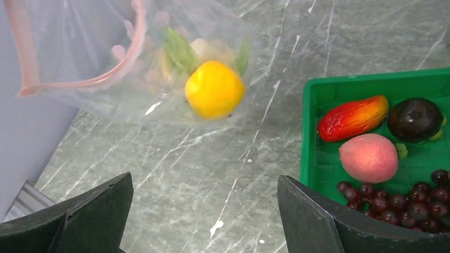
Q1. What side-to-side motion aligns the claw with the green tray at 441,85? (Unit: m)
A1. right by 0.336 meters

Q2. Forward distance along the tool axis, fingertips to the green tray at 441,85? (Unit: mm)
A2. approximately 240 millimeters

